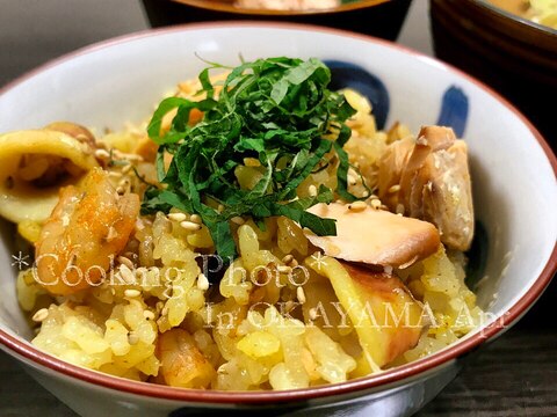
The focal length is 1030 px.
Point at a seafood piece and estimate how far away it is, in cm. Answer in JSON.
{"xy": [375, 236], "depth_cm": 21.2}
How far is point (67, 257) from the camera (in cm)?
21.1
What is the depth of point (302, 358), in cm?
19.9
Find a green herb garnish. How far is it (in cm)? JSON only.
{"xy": [259, 132], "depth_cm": 22.5}
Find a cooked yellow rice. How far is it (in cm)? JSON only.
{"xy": [237, 302], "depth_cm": 20.7}
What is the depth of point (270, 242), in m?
0.214
